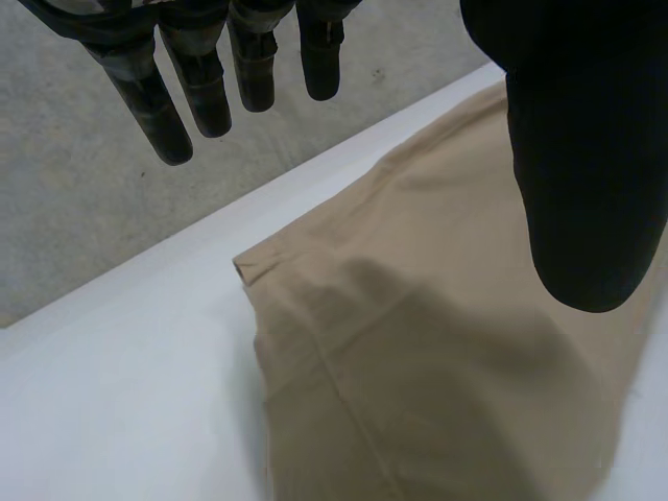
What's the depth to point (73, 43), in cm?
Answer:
Roughly 52.6 centimetres.
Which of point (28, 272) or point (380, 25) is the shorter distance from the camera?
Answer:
I'd say point (28, 272).
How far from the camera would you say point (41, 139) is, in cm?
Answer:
Looks like 53.9 centimetres.
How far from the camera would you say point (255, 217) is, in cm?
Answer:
Roughly 52.9 centimetres.
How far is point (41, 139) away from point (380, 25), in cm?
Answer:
Best guess: 53.9 centimetres.
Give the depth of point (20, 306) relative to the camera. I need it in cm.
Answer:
About 58.1 centimetres from the camera.
